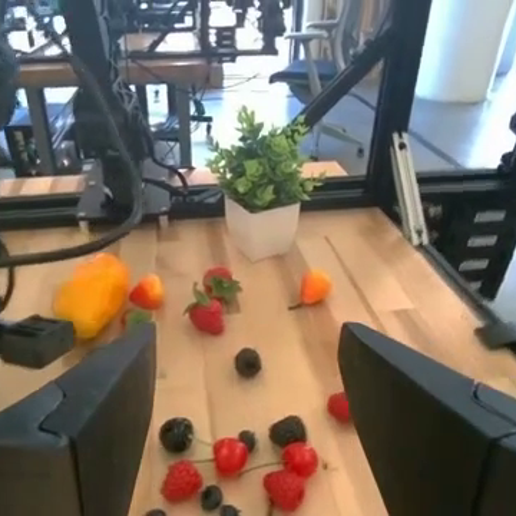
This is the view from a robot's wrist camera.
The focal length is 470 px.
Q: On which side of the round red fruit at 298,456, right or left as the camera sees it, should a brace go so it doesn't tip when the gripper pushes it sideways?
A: right
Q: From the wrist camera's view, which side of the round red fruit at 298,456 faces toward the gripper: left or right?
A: left
